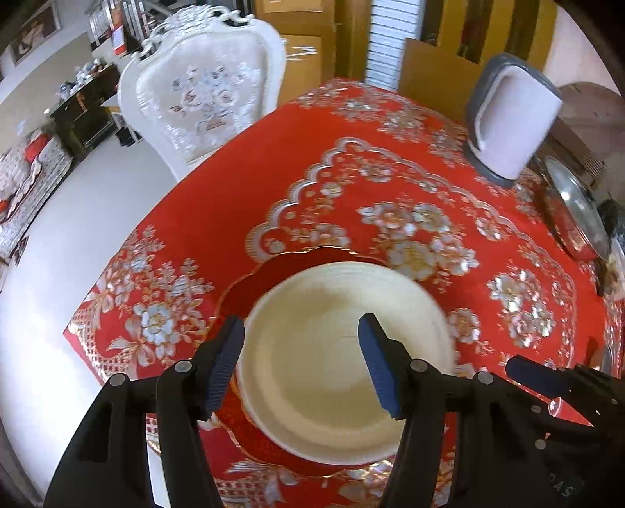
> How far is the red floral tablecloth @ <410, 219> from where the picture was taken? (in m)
Close to 0.296 metres.
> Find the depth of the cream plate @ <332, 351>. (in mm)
The cream plate @ <332, 351> sits about 168 millimetres away.
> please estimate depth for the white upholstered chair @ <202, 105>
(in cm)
I'd estimate 56.6 centimetres.
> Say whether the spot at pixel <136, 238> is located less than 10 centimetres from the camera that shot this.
No
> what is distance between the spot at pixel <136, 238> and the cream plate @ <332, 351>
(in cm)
They're about 31.2 centimetres apart.
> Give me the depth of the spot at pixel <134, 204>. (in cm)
Looks like 137.7 centimetres.
